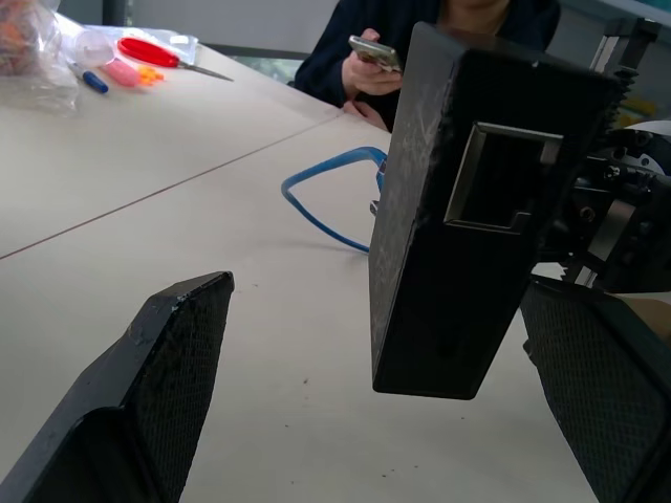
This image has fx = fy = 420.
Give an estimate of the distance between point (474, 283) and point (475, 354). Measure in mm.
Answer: 21
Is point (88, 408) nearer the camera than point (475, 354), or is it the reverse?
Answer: point (88, 408)
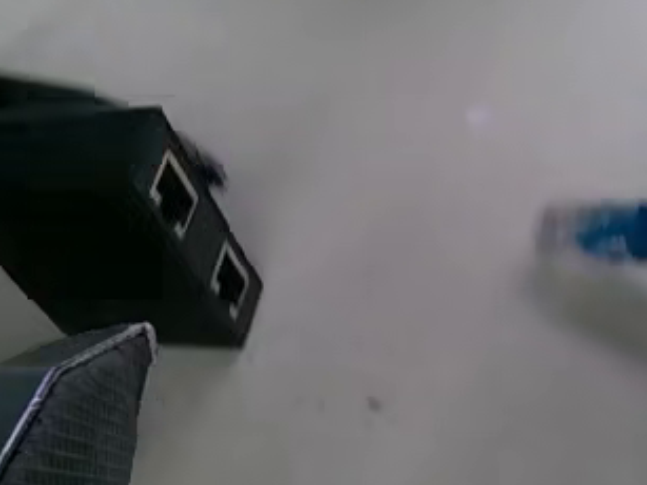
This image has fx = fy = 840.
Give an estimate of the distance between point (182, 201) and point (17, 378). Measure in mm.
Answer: 84
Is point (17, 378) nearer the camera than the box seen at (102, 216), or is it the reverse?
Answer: point (17, 378)
